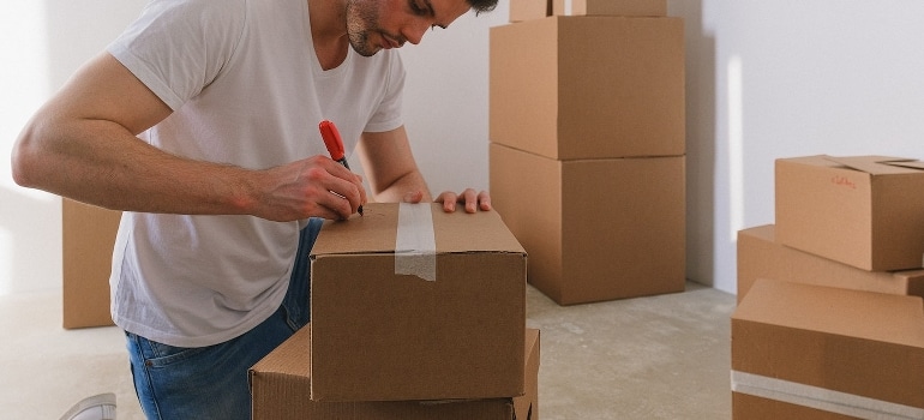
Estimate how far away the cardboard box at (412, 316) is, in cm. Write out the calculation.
Endpoints: (310, 305), (526, 305)
True size ≈ 22.2 cm
Size in the image = 526 - 310 = 216 px
Focal length ≈ 830 px
Depth = focal length * true size / size in the image = 830 * 22.2 / 216 = 85.3 cm
